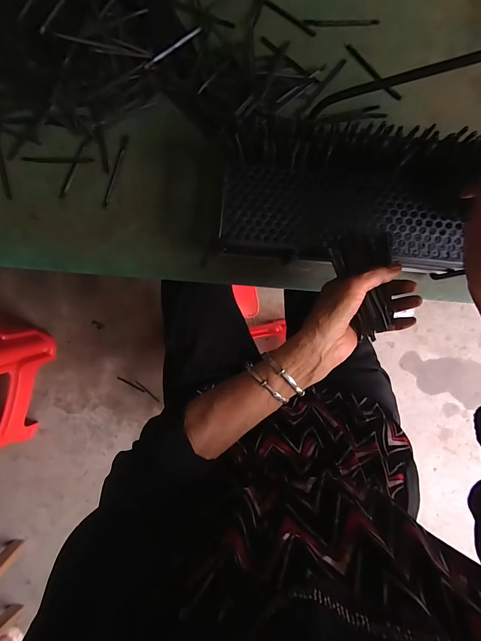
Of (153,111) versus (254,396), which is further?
(153,111)

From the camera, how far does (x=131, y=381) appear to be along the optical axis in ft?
3.484

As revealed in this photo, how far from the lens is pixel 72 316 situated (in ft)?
3.443

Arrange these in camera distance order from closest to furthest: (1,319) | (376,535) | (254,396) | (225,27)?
1. (376,535)
2. (254,396)
3. (225,27)
4. (1,319)

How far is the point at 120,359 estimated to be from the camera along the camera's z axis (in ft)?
3.456

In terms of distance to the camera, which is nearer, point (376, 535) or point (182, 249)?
point (376, 535)

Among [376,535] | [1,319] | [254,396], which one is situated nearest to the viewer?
[376,535]

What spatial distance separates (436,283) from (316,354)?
258mm

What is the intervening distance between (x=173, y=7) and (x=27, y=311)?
0.972 meters

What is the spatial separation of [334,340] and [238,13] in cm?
47.8

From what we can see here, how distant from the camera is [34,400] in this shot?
3.374 ft

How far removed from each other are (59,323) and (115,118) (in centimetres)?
81.7

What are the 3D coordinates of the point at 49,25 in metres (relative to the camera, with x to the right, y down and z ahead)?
(-0.255, -0.395, 0.408)

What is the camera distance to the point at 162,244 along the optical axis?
44.0cm

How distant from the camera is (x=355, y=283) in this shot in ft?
0.998

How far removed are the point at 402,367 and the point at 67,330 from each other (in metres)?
1.167

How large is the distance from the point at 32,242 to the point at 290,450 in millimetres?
463

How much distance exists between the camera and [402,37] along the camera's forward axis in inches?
16.93

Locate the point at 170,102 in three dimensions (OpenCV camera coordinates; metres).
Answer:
(-0.099, -0.309, 0.432)

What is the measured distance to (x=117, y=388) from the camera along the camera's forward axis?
3.467 ft

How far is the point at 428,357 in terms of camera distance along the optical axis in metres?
1.044

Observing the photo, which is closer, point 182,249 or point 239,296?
point 182,249

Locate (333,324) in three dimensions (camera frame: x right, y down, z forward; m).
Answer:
(0.089, 0.004, 0.294)
